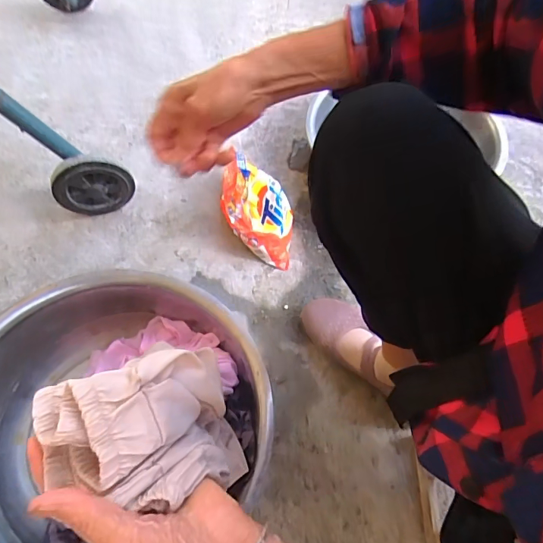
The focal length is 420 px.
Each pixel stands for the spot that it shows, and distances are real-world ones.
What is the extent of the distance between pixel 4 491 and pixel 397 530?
1.651 ft

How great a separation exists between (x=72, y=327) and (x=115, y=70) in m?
0.71

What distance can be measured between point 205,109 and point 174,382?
239 millimetres

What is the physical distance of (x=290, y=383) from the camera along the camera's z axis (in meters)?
0.67

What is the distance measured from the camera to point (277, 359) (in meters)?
0.69

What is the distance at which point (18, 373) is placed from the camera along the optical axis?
58.2 centimetres

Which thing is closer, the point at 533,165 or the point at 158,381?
the point at 158,381

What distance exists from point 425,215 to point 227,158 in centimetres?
19.5

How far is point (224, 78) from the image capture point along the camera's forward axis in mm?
374

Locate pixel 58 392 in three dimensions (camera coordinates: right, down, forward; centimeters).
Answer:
(-15.3, 8.7, 30.4)

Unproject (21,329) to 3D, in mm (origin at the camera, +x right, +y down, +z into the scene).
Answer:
(-324, 75, 552)

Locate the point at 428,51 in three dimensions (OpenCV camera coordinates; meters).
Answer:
(0.133, -0.186, 0.359)

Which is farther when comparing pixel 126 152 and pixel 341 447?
pixel 126 152

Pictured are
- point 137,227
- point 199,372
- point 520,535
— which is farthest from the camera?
point 137,227

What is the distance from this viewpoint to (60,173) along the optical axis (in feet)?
2.23

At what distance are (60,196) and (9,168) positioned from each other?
22.7 centimetres

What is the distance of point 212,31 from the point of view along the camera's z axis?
3.866 feet

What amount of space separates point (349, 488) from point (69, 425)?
0.46 metres

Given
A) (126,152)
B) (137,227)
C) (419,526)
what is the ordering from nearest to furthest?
(419,526), (137,227), (126,152)

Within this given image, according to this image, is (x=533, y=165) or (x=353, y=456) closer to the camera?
(x=353, y=456)

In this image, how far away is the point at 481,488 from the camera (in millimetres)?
290

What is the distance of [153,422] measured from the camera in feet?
0.96

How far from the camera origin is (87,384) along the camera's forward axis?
11.15 inches
